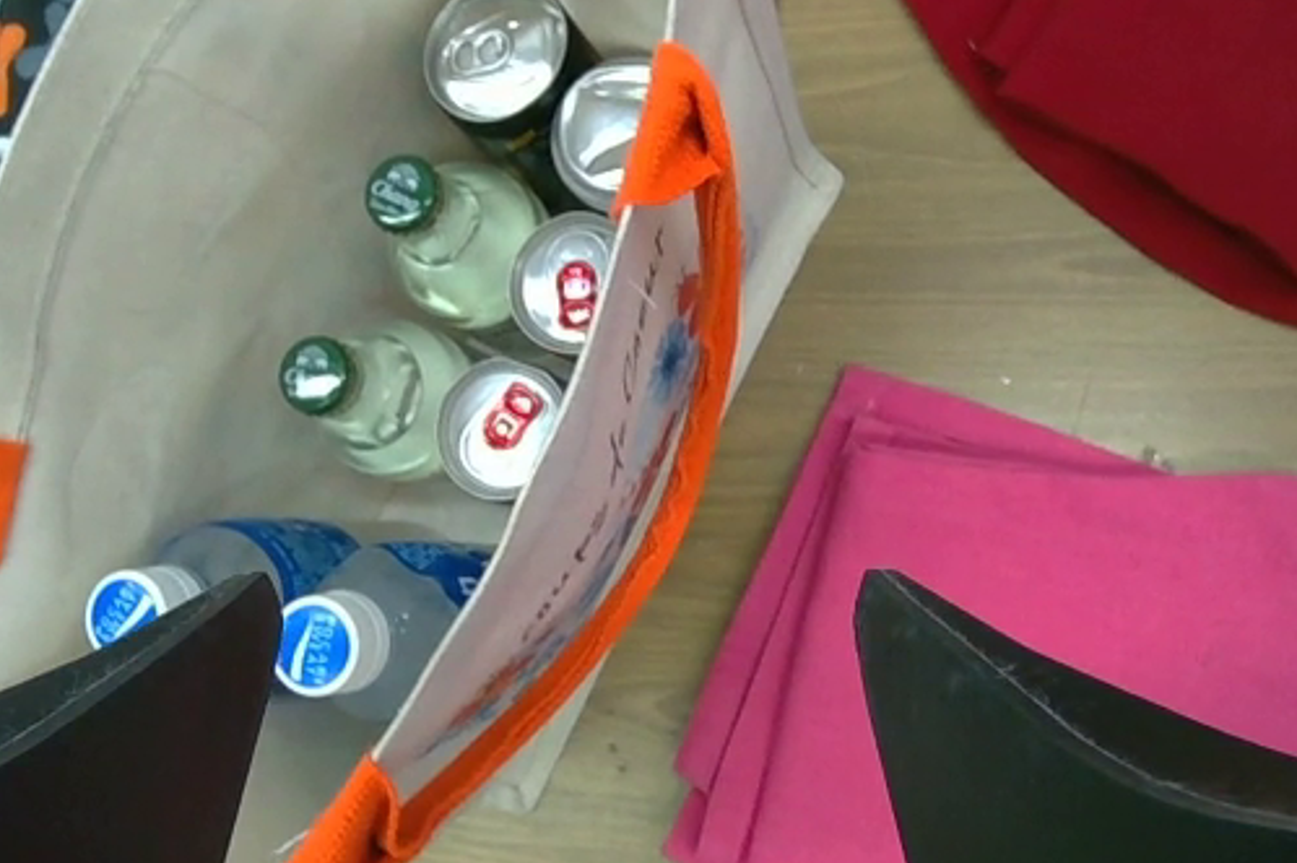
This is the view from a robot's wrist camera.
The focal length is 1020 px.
If a depth cutoff kept only the closer of the orange handle and the bottle located at (372, 388), would the orange handle be cut out? no
A card covers exactly one half of the image, left or right. Which half must it be if the orange handle is hidden? left
The orange handle would fall on which page of a book spread, right or left, if the image is printed as-is? left
If the bottle located at (372, 388) were pushed to the left in the image, would it end up nearer the photo's centre? no
